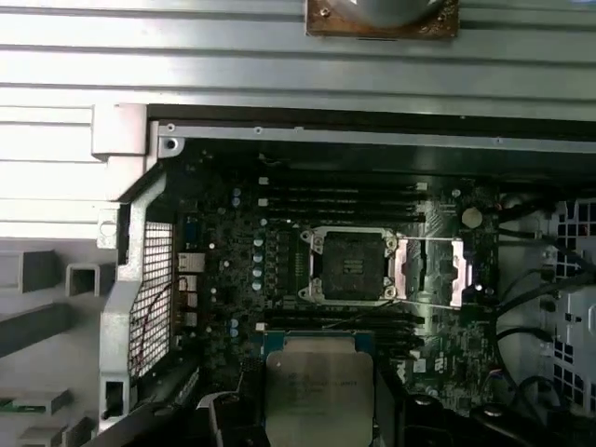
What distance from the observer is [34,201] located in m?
0.374

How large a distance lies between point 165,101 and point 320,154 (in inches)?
8.20

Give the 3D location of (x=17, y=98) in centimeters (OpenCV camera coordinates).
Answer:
(-28.7, -13.3, 37.6)

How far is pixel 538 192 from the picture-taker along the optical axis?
37.2 centimetres

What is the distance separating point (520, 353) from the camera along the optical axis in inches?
14.46

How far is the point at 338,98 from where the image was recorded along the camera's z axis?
381 mm

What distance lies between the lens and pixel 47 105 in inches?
14.82

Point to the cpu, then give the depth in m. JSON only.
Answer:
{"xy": [318, 382], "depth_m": 0.144}

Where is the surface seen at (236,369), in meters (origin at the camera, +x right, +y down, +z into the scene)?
(-0.057, 0.136, 0.352)

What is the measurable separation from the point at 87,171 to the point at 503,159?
37.7 centimetres

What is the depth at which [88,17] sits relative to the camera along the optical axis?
0.380 meters

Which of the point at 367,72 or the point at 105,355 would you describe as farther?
the point at 367,72

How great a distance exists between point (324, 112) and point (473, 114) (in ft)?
0.815

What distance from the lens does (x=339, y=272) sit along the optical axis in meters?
0.353

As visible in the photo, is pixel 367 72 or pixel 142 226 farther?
pixel 367 72

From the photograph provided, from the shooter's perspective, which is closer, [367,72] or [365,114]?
[365,114]

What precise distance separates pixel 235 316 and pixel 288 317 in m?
0.050

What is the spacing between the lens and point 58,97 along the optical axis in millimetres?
377
